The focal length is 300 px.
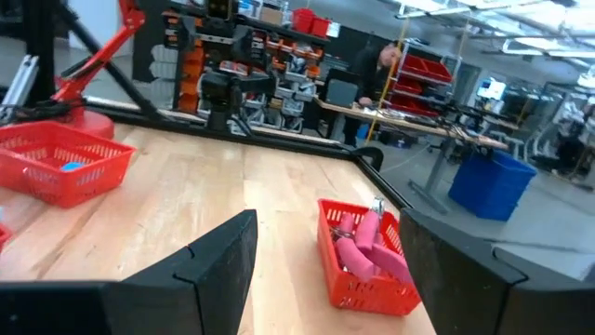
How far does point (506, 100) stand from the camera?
3917 millimetres

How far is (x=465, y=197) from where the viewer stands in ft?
10.312

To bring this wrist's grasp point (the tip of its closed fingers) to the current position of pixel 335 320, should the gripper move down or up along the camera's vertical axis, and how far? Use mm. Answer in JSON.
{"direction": "down", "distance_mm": 130}

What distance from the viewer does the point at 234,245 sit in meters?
0.079

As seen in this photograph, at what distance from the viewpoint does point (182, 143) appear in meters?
0.586

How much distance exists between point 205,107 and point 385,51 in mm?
2153

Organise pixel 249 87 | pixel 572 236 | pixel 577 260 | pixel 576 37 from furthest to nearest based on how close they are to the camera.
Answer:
1. pixel 576 37
2. pixel 572 236
3. pixel 577 260
4. pixel 249 87

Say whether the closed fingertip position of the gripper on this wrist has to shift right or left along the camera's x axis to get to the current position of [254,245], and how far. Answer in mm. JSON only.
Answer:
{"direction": "left", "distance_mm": 25}

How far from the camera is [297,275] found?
33.8 cm

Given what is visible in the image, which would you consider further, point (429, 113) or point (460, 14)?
point (460, 14)

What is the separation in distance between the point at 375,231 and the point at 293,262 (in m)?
0.102

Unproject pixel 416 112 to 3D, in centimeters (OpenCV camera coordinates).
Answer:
(108.9, -53.2, 280.0)

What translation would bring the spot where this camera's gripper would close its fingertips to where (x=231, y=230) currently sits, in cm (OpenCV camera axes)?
(-3.0, -0.1, -2.3)

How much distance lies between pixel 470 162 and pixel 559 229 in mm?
1246

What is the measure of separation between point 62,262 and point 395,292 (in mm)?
315

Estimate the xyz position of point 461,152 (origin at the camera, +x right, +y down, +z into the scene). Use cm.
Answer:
(171.3, -18.1, 316.0)

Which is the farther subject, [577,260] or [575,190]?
[575,190]

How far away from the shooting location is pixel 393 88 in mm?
2661

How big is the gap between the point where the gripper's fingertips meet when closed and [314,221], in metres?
0.352

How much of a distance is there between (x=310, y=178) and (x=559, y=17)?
15.379ft

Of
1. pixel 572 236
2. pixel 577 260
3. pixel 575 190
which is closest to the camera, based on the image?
pixel 577 260

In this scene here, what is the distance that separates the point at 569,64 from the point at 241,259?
523.0 cm

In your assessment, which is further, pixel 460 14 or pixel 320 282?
pixel 460 14

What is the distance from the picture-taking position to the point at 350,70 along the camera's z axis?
2594mm

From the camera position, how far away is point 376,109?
2497 mm

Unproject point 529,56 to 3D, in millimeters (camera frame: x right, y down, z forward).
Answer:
(2945, -1444, 3812)

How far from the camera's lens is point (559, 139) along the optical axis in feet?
13.194
